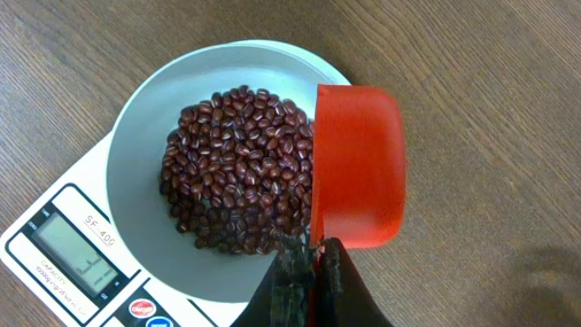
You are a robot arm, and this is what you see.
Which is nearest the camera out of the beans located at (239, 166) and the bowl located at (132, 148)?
bowl
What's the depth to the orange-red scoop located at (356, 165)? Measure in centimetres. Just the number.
11.4
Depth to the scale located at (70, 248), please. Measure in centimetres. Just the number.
21.9
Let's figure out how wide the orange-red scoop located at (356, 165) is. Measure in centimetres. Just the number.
3.0
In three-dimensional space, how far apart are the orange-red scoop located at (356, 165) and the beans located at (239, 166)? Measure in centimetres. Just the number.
10.8
